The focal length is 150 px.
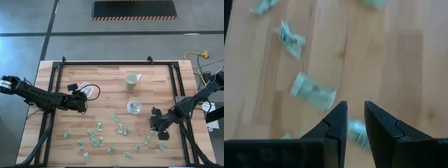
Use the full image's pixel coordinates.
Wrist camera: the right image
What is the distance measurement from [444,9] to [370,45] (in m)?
0.09

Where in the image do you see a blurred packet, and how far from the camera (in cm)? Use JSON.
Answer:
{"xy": [356, 135], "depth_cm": 16.9}

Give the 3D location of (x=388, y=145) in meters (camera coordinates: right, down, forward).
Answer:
(0.024, 0.028, 0.068)

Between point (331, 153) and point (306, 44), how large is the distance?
0.588 feet

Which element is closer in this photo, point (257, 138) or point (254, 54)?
point (257, 138)

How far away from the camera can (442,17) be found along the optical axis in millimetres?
163

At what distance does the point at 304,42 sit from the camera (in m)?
0.20

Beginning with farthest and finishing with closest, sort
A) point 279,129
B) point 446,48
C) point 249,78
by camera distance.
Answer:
point 249,78
point 279,129
point 446,48

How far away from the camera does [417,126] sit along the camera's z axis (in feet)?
0.51

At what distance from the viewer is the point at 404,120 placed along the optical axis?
15.9cm

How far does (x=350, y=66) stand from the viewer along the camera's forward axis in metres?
0.18

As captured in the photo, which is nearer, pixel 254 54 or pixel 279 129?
pixel 279 129

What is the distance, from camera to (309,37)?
20.2 centimetres

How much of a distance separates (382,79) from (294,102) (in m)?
0.11

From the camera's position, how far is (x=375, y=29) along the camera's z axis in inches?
7.13

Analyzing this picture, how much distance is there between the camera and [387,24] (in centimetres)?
17.8

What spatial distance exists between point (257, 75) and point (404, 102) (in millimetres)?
191

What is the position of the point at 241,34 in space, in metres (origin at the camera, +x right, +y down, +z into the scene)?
(-0.139, -0.074, 0.231)
